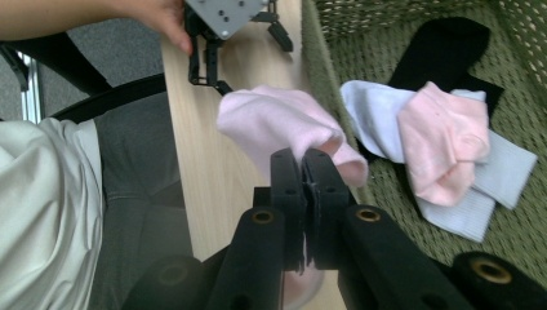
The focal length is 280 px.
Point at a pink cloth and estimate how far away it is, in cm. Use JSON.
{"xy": [441, 119], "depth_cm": 29.1}
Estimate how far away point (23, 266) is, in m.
0.329
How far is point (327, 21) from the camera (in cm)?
32.7
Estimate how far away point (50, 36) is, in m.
0.464
